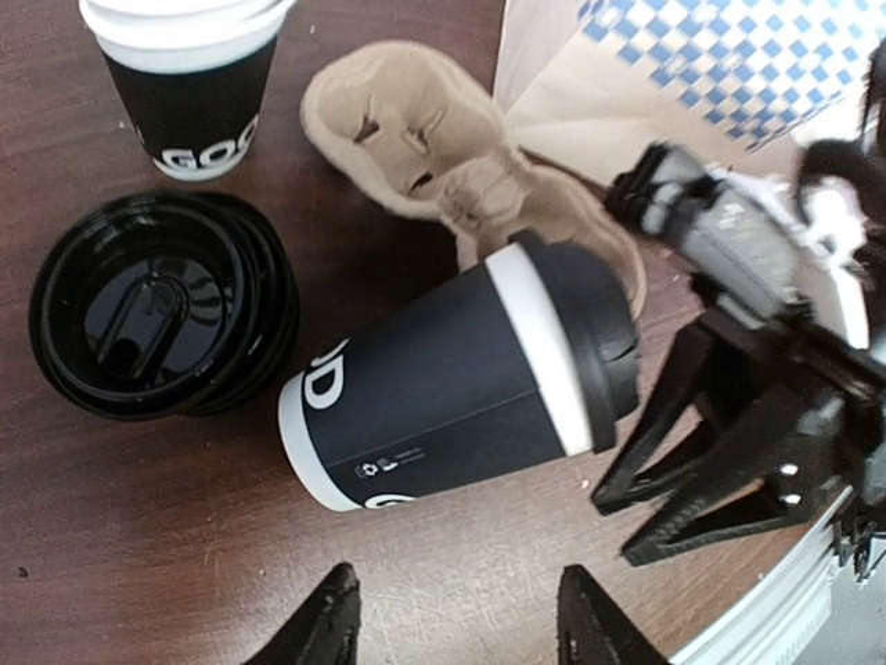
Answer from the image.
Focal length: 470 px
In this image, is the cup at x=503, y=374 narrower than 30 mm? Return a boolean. false
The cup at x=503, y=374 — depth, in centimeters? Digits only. 13.8
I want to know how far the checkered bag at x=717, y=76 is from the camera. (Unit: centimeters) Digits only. 20.3
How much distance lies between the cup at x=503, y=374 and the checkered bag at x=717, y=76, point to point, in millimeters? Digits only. 218
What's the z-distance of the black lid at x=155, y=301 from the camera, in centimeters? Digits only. 15.2
